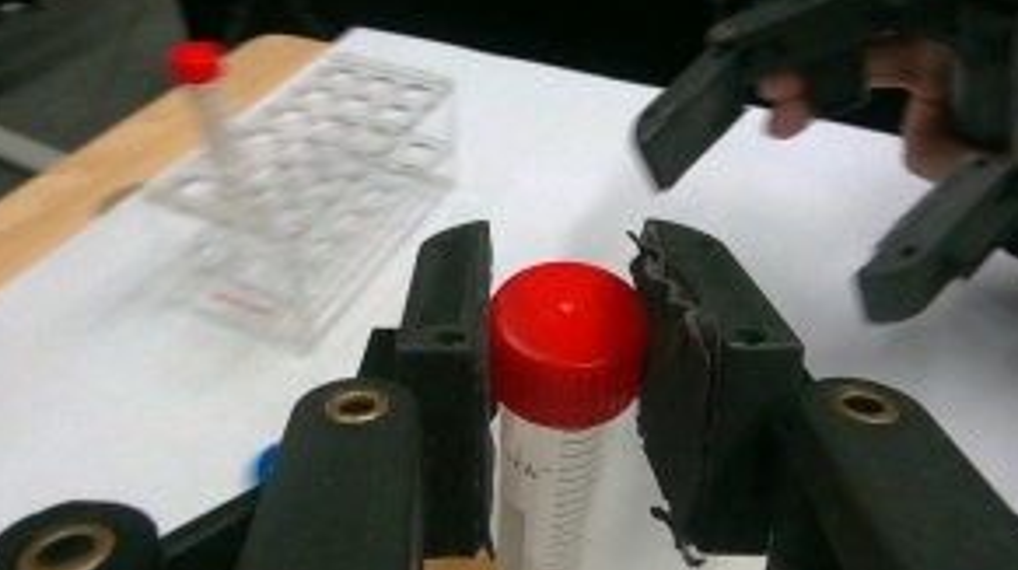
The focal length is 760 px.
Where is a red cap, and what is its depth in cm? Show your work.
Pixel: (568, 319)
Opposite edges: (568, 264), (568, 428)
Span in pixels = 428 - 264 = 164 px
Physical span ≈ 2.2 cm
Depth = focal length × physical span / span in pixels = 760 × 2.2 / 164 = 10.2 cm
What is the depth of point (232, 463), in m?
0.319
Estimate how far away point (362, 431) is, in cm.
6.7
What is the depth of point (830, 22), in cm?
22.0
